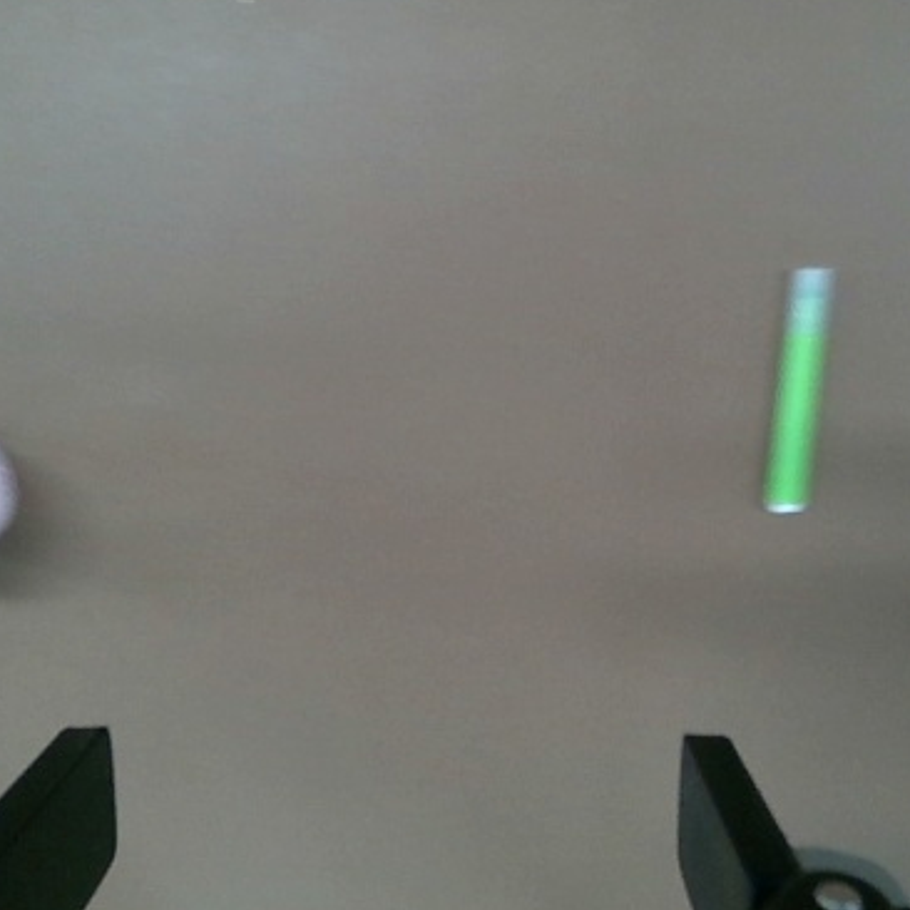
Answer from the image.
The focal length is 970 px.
<question>Relative to the gripper, where exactly is the lime green pen: left/right, above/below, ahead/behind?
(A) 19 cm right, 3 cm down and 35 cm forward
(B) 19 cm right, 3 cm up and 35 cm forward
(C) 19 cm left, 3 cm down and 35 cm forward
(D) 19 cm left, 3 cm up and 35 cm forward</question>
<answer>(B)</answer>
